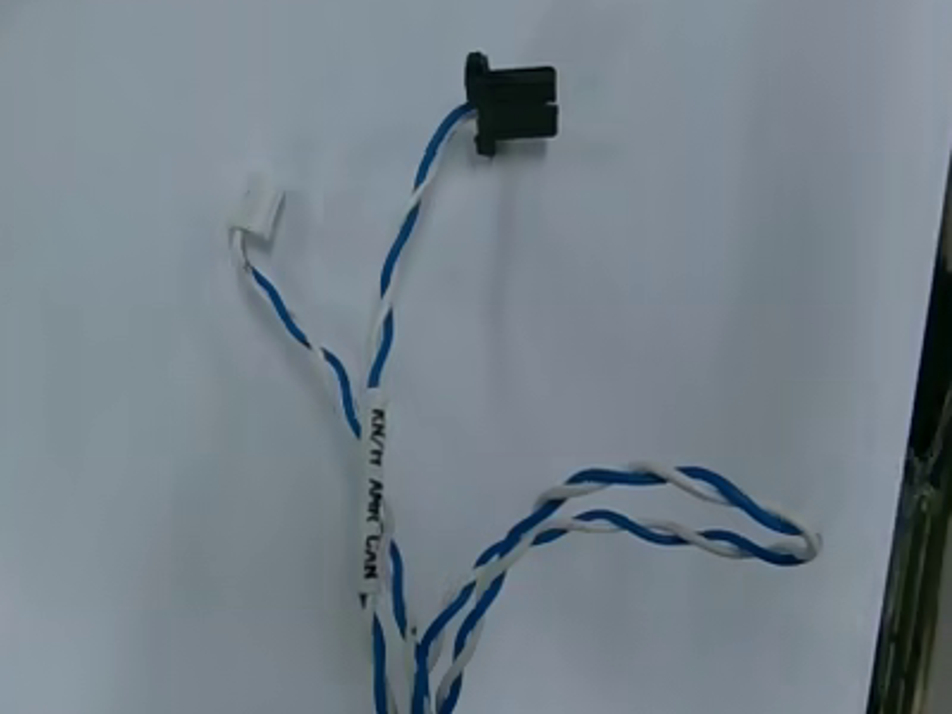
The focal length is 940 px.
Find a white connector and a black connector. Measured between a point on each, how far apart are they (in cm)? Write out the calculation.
White connector: at (258, 205), depth ≈ 12.4 cm
Black connector: at (510, 98), depth ≈ 11.4 cm
Difference across the image ≈ 3.4 cm
Depth difference = 12.4 − 11.4 = 1.0 cm
Total distance = √(difference across the image² + depth difference²) = √(3.4² + 1.0²) = 3.5 cm
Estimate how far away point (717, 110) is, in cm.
11.6
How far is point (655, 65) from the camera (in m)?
0.116
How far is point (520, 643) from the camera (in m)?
0.130
